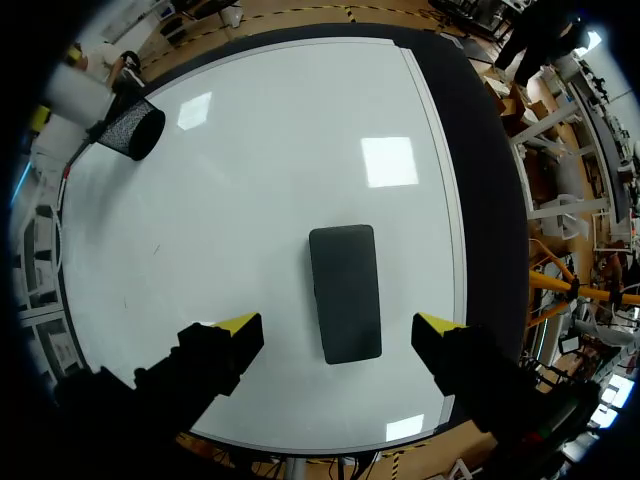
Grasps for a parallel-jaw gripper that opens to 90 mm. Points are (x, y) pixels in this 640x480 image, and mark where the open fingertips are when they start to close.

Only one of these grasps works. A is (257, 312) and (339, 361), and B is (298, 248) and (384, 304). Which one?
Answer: B

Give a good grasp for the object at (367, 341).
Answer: [[304, 294], [384, 286]]

